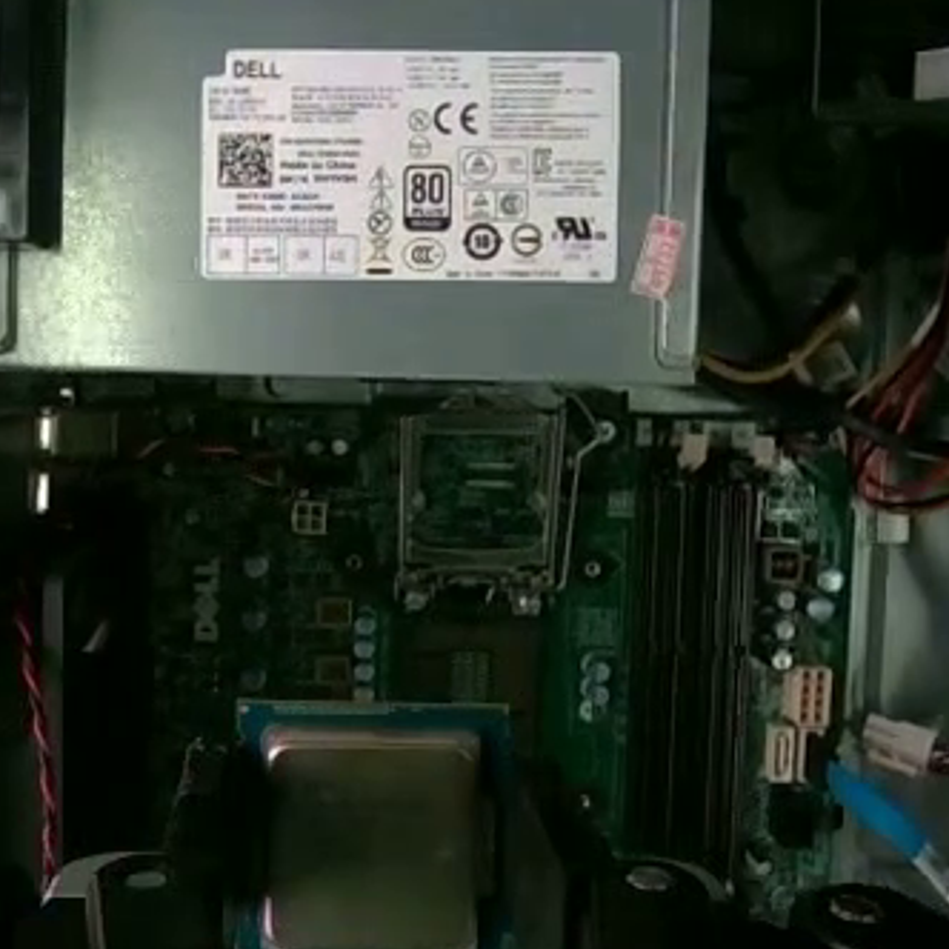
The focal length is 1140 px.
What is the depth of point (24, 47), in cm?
20.1
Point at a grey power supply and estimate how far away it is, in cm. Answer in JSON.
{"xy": [381, 161], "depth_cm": 21.1}
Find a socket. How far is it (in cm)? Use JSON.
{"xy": [481, 498], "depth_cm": 35.4}
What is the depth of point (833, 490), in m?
0.353
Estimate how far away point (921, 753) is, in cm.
34.7
